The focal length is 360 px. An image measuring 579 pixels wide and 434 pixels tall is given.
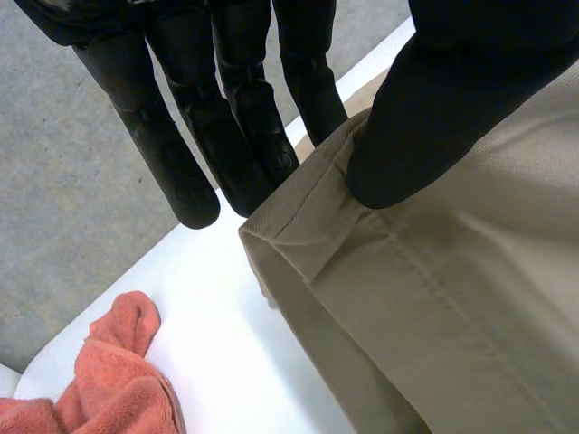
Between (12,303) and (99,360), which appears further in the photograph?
(12,303)

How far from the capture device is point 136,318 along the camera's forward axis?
1.280ft

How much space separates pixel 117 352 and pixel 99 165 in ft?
1.120

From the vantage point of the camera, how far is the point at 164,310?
415mm

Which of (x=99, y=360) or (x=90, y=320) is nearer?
(x=99, y=360)

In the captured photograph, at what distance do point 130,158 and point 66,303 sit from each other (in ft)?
0.875

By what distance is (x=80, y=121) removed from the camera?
1.765 ft

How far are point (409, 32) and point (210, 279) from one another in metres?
0.588

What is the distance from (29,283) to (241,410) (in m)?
0.499

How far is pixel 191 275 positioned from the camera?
0.443 m

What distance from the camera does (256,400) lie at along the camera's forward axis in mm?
240

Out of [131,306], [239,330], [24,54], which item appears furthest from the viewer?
[24,54]

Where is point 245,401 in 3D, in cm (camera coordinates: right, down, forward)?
(-3.1, 12.6, 24.5)

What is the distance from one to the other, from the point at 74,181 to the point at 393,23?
26.55 inches

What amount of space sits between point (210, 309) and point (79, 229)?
0.348 metres

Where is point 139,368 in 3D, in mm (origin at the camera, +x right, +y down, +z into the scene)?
(-133, 132, 313)

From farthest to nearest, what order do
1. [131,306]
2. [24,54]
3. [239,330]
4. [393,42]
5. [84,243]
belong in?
1. [393,42]
2. [84,243]
3. [24,54]
4. [131,306]
5. [239,330]

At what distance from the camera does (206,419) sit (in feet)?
0.833

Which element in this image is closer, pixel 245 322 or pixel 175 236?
pixel 245 322

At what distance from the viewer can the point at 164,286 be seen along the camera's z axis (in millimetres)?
469

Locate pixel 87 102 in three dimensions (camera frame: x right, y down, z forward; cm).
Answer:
(-30.9, -17.9, 53.6)

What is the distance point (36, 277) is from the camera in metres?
0.563

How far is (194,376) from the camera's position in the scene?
11.66 inches
